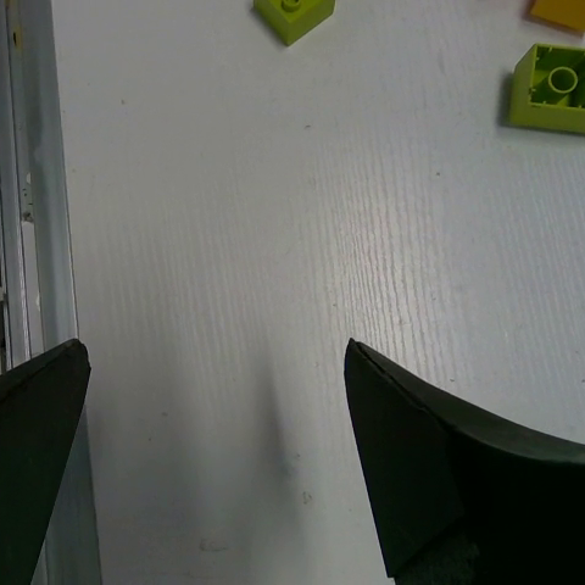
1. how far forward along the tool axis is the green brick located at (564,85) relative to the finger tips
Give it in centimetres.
14.6 centimetres
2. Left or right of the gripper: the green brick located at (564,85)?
right
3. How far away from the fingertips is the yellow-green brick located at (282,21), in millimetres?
192 millimetres
